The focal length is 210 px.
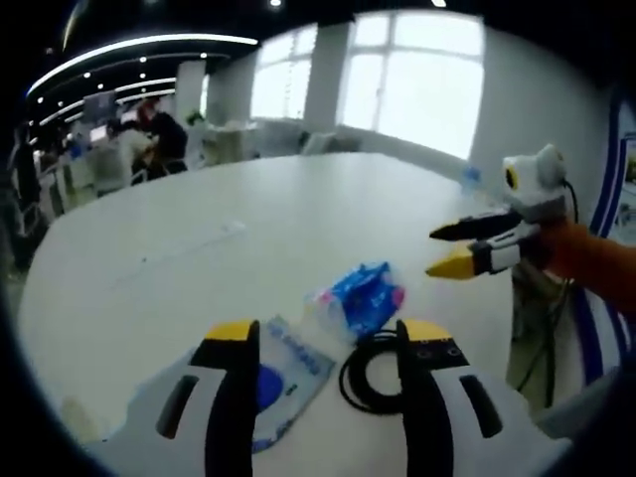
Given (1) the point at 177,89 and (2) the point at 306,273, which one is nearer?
(2) the point at 306,273

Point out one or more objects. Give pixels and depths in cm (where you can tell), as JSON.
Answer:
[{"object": "thin clear strip", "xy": [214, 238]}, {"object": "orange sleeve", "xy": [586, 253]}, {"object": "coiled black cable", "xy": [373, 368]}, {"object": "large white table", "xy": [247, 219], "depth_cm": 48.5}, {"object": "small bottle", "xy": [471, 179], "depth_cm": 112.0}]

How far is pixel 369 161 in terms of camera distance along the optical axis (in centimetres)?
138.1

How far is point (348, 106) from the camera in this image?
240.3 cm

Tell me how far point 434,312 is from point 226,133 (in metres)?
3.316

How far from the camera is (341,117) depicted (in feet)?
8.243

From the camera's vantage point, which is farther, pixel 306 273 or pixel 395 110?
pixel 395 110

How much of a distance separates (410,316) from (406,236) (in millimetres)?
269

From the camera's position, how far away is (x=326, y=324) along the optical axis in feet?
0.886

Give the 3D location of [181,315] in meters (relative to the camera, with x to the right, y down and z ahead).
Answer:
(-0.205, 0.115, 0.230)

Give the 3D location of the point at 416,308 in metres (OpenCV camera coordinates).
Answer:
(0.149, 0.123, 0.309)

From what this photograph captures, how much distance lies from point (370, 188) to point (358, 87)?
217.2 centimetres

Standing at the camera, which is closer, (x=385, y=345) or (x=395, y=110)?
(x=385, y=345)

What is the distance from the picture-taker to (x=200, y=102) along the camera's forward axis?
12.422 ft

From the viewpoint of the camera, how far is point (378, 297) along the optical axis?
307 mm

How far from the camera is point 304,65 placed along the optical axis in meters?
2.531

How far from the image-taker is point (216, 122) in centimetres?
455.7

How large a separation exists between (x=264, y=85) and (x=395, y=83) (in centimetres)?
263.6
